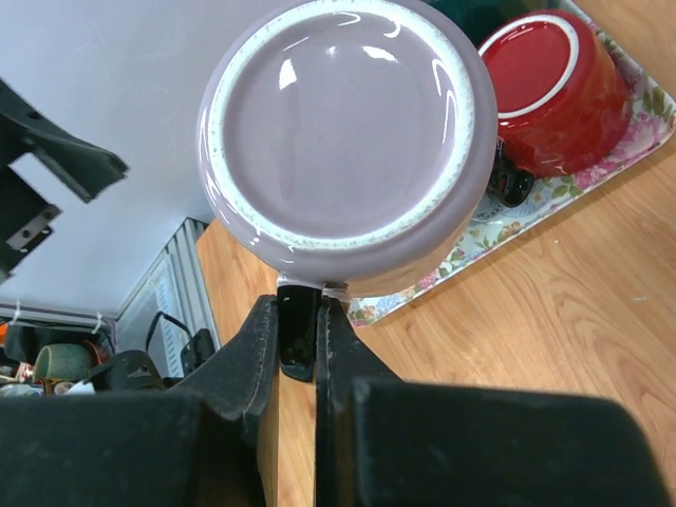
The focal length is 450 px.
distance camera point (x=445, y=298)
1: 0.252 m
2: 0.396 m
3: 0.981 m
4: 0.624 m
2
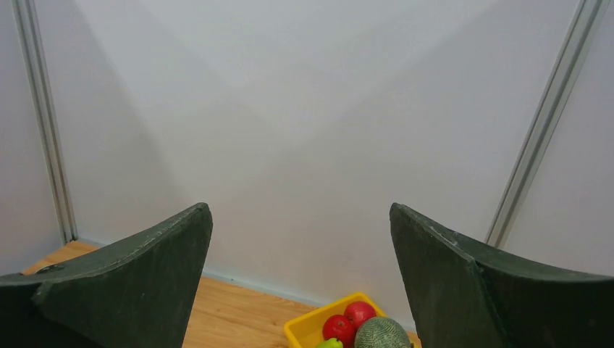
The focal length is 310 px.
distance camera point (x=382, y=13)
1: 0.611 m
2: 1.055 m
1
